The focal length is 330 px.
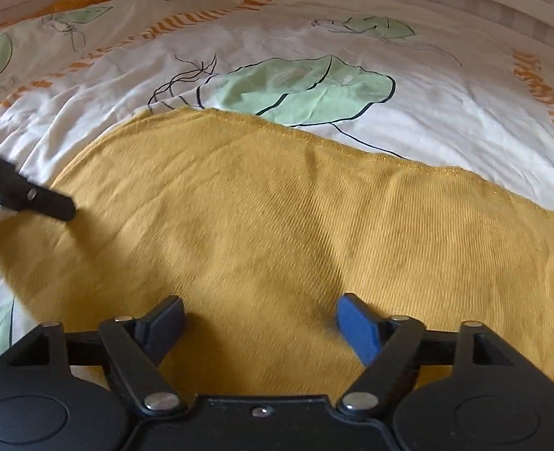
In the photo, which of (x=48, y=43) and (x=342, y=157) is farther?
(x=48, y=43)

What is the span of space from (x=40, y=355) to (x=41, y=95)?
1.593 feet

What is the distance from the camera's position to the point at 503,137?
30.4 centimetres

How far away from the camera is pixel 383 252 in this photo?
172 mm

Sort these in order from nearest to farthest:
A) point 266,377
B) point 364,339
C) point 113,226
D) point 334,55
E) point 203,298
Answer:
point 364,339
point 266,377
point 203,298
point 113,226
point 334,55

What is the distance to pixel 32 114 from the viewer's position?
0.332 meters

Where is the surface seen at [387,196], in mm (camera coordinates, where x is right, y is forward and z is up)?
(70, 207, 18)

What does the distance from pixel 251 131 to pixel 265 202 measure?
0.102m

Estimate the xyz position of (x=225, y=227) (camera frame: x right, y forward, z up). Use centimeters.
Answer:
(-2.9, 18.9, -0.1)

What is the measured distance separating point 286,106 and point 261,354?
0.282 m

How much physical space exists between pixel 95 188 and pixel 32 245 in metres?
0.062

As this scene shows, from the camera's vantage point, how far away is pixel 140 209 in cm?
19.8

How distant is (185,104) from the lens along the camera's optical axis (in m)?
0.360

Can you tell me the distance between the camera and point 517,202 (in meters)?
0.214

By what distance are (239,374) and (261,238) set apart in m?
0.076

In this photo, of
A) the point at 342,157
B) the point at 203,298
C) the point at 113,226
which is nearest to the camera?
the point at 203,298

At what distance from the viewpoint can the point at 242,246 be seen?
17.8 centimetres

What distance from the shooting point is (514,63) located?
663 mm

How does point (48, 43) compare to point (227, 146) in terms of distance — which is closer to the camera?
point (227, 146)

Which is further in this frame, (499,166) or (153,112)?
(153,112)

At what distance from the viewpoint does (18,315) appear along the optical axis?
0.139 metres

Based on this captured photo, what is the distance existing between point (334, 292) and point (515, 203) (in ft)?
0.579

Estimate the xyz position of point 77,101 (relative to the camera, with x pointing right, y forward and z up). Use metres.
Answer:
(-0.245, 0.345, 0.154)
